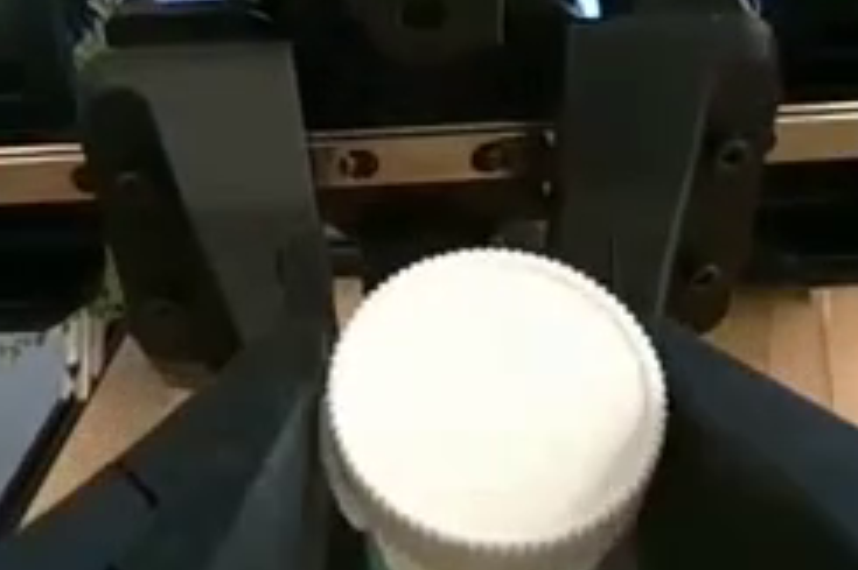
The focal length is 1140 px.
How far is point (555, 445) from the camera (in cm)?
8.7
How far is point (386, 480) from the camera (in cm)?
8.6
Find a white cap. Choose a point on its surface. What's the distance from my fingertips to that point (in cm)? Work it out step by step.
Where the fingertips would meet: pixel (491, 359), depth ≈ 10.9 cm
White cap: pixel (492, 414), depth ≈ 8.8 cm
Forward = object depth − fingertip depth = 8.8 − 10.9 = -2.1 cm
Right of the fingertips ≈ -0.2 cm
Down from the fingertips ≈ 0.1 cm
Straight-line distance = √(forward² + right² + down²) = √((-2.1)² + (-0.2)² + 0.1²) = 2.1 cm
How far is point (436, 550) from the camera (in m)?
0.09
